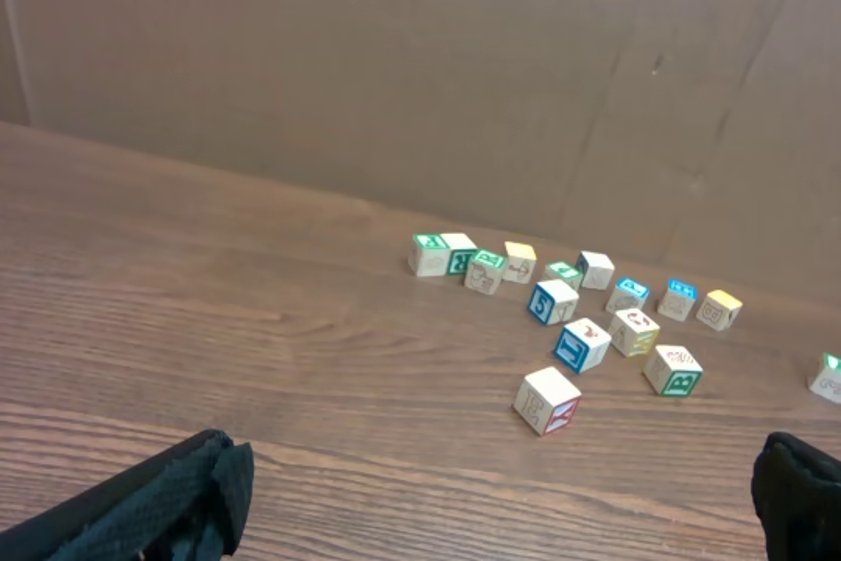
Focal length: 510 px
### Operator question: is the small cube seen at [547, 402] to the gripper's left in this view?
No

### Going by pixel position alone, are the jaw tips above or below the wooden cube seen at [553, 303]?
Below

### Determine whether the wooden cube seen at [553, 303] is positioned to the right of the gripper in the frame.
Yes

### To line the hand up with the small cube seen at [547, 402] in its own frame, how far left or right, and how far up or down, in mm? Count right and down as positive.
42, 147

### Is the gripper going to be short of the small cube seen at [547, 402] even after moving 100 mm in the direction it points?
Yes

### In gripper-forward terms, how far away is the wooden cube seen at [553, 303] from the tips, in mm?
332

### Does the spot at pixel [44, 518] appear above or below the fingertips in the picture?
Below

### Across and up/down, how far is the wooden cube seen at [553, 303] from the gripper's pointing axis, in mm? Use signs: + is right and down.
62, 146

